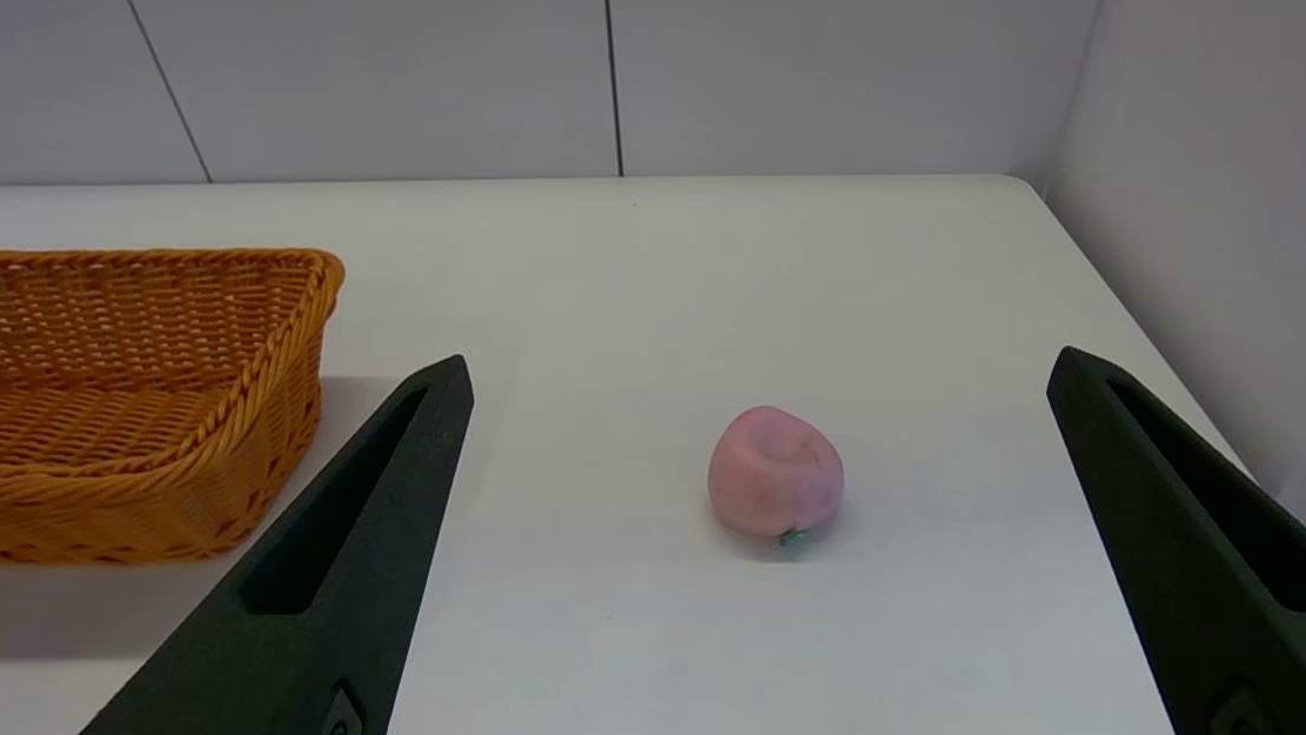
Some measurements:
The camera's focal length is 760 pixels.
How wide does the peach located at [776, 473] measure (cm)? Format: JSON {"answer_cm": 5.9}
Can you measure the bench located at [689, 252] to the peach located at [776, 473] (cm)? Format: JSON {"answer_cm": 30.2}
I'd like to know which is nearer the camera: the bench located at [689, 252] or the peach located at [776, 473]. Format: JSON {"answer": "peach"}
